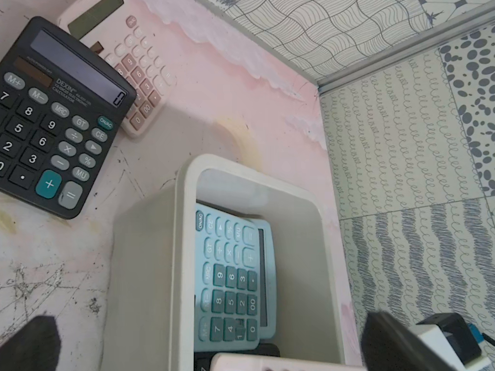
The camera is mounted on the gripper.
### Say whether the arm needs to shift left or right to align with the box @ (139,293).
left

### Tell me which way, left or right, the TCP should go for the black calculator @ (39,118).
left

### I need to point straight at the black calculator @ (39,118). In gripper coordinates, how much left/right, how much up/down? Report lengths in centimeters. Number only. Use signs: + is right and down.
-15.6, 2.2

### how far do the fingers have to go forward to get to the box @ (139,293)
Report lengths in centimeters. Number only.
12.2

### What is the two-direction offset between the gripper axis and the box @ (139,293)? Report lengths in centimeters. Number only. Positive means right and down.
-5.7, 12.7

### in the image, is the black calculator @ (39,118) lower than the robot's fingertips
no

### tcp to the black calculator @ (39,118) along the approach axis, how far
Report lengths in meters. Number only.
0.214

